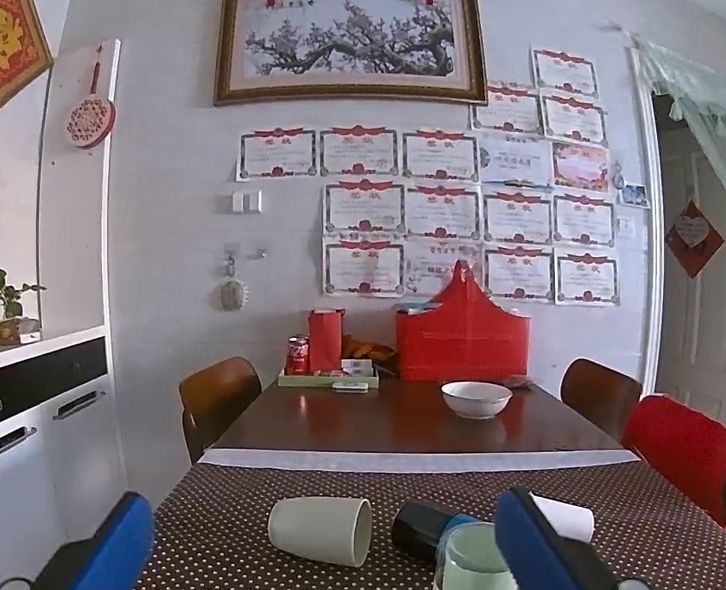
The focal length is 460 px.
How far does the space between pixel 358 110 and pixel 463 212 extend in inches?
20.77

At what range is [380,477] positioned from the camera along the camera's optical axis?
0.724m

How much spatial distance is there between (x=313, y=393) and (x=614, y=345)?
1.200 meters

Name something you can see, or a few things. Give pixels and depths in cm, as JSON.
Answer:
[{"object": "white sideboard", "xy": [2, 423], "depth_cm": 96.2}]

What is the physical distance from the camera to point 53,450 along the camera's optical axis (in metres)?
1.191

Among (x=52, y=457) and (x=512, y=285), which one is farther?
(x=512, y=285)

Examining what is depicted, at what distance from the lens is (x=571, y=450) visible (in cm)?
82.9

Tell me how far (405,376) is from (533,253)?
26.64 inches

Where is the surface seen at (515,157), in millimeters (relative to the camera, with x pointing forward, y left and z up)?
(1608, -569, 526)

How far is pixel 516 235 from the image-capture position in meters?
1.621

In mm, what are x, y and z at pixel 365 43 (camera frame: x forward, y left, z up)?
(1578, -30, 969)

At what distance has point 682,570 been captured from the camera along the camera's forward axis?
1.306ft

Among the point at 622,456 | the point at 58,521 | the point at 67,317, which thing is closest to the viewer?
the point at 622,456

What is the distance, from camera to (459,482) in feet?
2.288

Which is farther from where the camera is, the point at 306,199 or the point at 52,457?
the point at 306,199

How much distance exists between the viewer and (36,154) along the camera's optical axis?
1.542m

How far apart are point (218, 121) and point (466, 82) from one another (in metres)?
0.932

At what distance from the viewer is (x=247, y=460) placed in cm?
76.8
